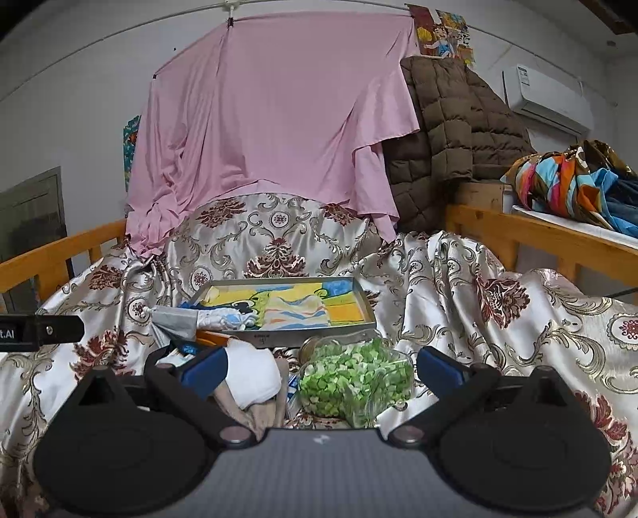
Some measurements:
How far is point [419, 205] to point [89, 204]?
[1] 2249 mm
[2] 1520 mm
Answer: [2]
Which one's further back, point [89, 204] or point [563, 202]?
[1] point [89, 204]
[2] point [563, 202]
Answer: [1]
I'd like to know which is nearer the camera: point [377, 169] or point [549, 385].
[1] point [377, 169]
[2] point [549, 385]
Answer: [2]
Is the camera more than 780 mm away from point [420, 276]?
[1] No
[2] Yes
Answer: [1]
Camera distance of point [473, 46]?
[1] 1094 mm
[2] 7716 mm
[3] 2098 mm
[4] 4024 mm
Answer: [1]
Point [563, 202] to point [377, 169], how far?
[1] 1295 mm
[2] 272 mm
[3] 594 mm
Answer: [3]
